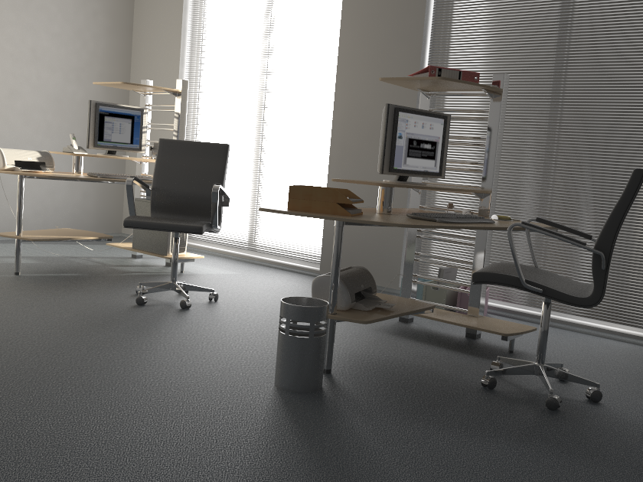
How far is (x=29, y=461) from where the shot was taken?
2034 millimetres

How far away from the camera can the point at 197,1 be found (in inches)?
266

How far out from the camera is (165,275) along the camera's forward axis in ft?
17.4

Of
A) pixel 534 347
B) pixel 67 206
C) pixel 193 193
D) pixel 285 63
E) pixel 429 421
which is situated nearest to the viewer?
pixel 429 421

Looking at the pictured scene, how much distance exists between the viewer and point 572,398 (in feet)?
10.1

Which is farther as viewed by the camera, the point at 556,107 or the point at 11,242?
the point at 11,242

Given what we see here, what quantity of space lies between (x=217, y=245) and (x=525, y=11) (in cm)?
364

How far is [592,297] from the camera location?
2.82 m

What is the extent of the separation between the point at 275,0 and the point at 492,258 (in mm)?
3073

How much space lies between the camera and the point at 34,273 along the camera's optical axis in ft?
16.2

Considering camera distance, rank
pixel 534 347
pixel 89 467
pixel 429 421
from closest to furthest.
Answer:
pixel 89 467, pixel 429 421, pixel 534 347

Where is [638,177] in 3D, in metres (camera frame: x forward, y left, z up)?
(2.72, -1.27, 0.25)

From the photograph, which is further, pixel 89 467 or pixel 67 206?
pixel 67 206

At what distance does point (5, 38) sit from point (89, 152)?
1353 mm

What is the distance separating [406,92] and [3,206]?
156 inches

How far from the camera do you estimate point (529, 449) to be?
2445mm

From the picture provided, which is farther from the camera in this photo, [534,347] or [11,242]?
[11,242]

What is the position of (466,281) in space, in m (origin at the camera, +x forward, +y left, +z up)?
(5.08, -1.09, -0.31)

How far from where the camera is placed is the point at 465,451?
238cm

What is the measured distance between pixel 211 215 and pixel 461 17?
2420mm

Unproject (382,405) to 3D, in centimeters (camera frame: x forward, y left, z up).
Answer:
(277, -25, -67)

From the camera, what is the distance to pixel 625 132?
436 centimetres

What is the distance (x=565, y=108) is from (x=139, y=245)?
3444 mm
